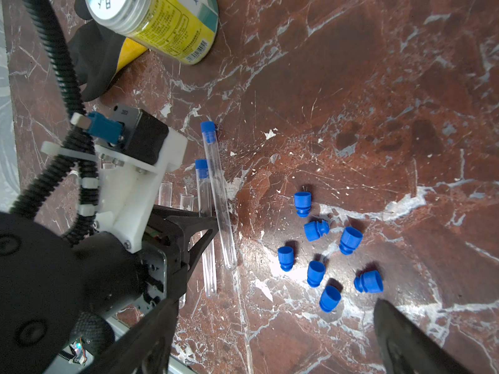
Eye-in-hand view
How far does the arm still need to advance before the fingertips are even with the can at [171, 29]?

approximately 17.3 cm

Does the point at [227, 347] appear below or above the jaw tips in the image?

below

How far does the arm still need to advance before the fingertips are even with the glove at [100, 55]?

approximately 28.0 cm

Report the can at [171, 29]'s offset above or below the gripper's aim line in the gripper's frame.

up by 12.4 cm

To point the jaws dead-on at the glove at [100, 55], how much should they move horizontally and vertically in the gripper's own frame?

left by 24.7 cm and up by 11.3 cm

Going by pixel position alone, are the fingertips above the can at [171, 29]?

no

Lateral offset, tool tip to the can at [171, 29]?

left by 9.6 cm

